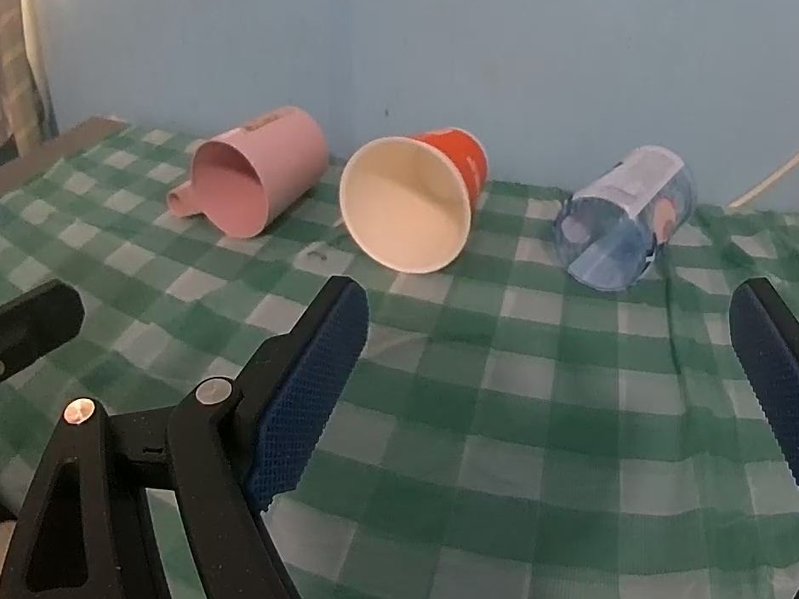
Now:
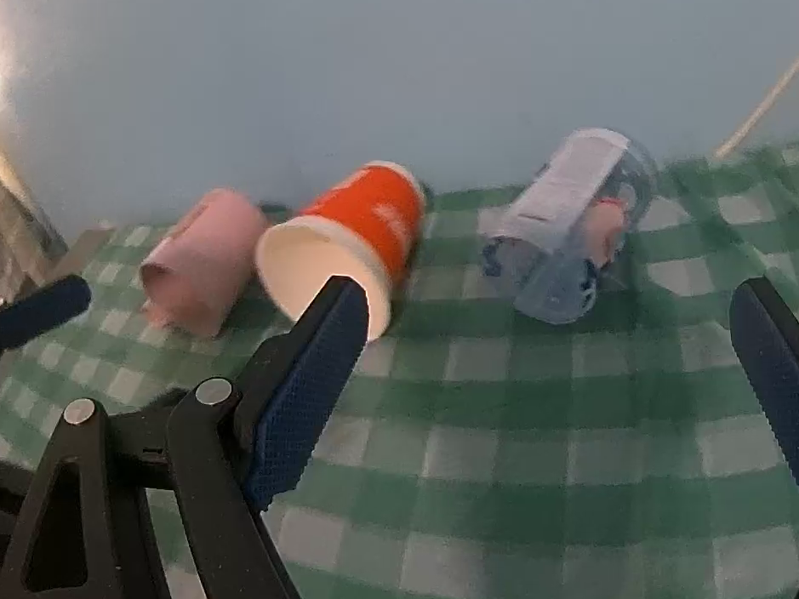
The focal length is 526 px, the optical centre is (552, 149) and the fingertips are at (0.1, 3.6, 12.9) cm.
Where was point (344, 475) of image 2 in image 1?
[397, 380]
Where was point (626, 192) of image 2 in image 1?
[679, 200]
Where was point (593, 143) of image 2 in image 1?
[657, 156]
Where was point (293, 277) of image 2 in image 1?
[364, 197]
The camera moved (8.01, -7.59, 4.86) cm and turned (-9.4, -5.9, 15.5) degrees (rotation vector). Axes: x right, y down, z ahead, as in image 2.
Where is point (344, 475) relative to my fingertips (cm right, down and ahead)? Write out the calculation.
Same point in image 1: (397, 380)
Lens distortion: too large to triangulate
Estimated depth ~ 21.2 cm
Right of the camera ~ -10.5 cm
Down from the camera ~ 16.4 cm
From the fingertips = (right, down, depth) - fingertips = (-10.5, 16.4, 21.2) - (0.1, 3.6, 12.9) = (-10.6, 12.8, 8.3) cm
Between the fingers? no
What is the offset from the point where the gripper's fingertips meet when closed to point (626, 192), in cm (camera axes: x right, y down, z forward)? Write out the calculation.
Same point in image 1: (679, 200)
Lens distortion: small
Corrected for the turn = (679, 200) rotated by (9.4, 5.9, -15.5) degrees = (736, 70)
Shift in y = 70 - 192 = -122 px
Pixels from centre = 70 - 149 = -79 px
Depth = (focal length * move down - pixels from centre * move ahead) / shift = (526 * (-7.59) - (-79) * 4.86) / (-122) = (-3992.34 - (-383.94)) / (-122) = -3608.4 / (-122) = 29.6 cm
Right of the camera = (x - centre x) * depth / focal length = (626 - 552) * 29.6 / 526 = 4.2 cm
Down from the camera = (y - centre y) * depth / focal length = (192 - 149) * 29.6 / 526 = 2.4 cm
From the fingertips = (right, down, depth) - fingertips = (4.2, 2.4, 29.6) - (0.1, 3.6, 12.9) = (4.1, -1.2, 16.7) cm
Between the fingers? no
